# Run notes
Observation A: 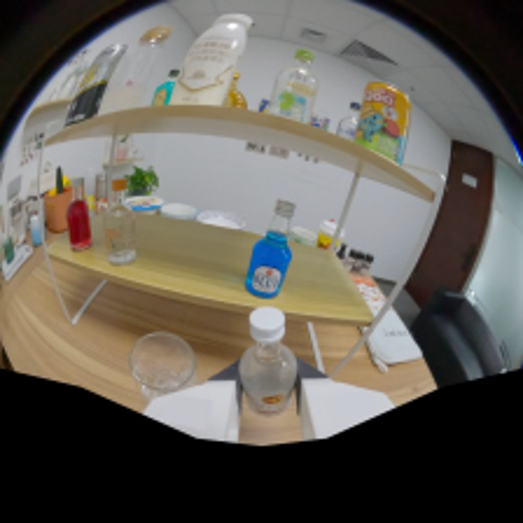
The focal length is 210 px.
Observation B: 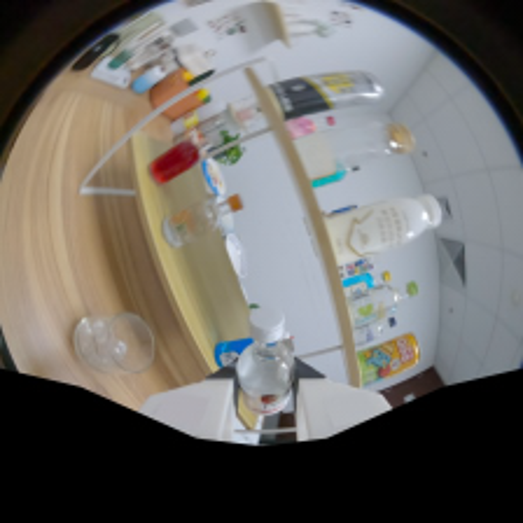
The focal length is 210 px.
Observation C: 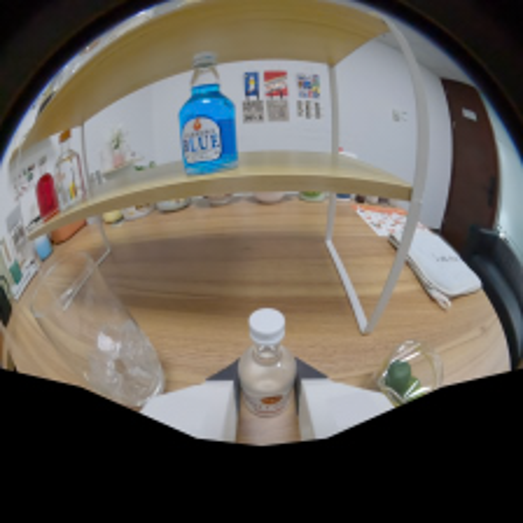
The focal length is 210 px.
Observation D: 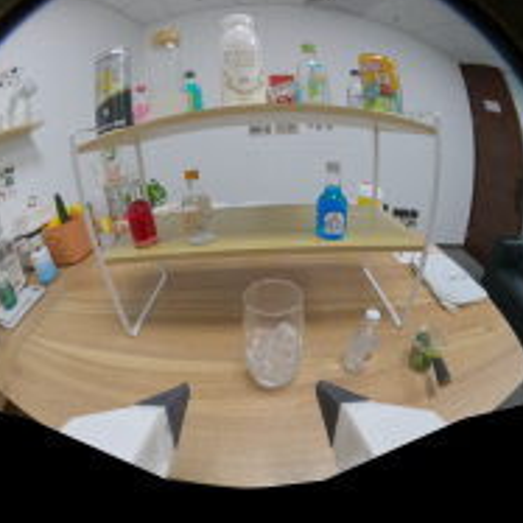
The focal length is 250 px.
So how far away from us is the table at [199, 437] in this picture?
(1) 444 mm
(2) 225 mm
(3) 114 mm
2
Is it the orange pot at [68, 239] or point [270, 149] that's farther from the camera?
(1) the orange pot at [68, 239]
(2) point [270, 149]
2
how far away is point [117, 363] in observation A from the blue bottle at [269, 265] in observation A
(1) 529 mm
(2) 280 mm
2
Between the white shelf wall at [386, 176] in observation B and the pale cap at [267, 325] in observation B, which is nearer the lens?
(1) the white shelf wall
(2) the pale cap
2
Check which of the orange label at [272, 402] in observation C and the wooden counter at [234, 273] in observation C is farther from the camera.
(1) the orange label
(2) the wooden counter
2
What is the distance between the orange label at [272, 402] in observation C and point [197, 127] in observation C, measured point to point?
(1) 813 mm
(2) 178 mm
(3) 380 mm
2
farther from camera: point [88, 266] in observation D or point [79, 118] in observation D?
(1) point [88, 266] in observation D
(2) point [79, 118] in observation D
2
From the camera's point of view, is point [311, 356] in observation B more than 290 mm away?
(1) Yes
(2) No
1
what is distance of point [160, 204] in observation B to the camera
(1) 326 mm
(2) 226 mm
2
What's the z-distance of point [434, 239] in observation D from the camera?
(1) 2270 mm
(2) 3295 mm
1
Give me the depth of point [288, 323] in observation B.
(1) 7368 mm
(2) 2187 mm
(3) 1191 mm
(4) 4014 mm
2
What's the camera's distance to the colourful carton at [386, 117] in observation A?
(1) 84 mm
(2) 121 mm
2
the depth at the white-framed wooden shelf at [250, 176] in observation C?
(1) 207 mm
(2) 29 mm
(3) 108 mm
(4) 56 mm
3
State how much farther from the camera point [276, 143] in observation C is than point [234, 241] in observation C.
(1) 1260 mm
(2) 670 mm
1
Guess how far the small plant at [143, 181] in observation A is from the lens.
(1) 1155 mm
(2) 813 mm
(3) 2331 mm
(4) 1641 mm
1
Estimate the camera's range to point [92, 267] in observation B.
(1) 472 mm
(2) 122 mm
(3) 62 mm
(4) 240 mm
4
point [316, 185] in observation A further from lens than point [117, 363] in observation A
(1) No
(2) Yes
2
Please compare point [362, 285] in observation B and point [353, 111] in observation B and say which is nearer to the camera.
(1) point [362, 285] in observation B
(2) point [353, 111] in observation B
1
